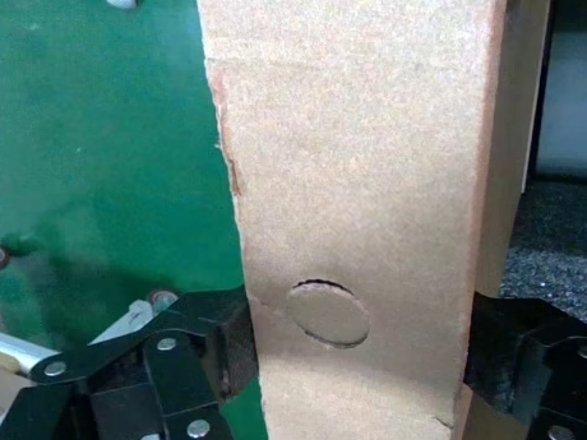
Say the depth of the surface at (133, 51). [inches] 47.3 inches
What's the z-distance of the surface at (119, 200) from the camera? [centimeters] 144.9 centimeters
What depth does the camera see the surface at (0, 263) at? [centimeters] 178.6 centimeters
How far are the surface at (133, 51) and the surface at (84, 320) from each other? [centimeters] 98.2 centimeters
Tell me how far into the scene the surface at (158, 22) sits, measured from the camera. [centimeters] 113.7 centimeters
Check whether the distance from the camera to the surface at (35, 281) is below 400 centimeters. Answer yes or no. Yes
